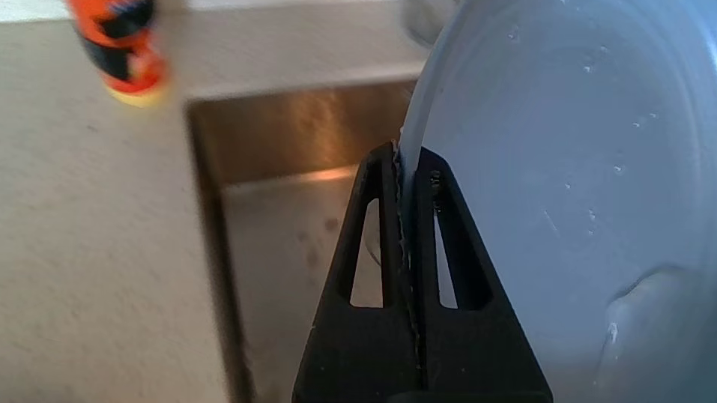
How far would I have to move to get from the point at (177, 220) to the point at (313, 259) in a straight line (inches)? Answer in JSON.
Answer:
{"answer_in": 10.1}
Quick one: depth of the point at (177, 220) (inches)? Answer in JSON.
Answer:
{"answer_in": 15.3}
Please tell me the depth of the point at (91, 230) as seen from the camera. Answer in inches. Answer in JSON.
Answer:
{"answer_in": 14.6}
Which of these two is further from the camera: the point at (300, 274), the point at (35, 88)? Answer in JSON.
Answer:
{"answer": "point at (300, 274)"}
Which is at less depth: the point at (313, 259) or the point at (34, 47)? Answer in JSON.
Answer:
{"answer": "point at (34, 47)"}
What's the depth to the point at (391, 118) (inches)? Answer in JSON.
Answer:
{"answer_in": 22.3}
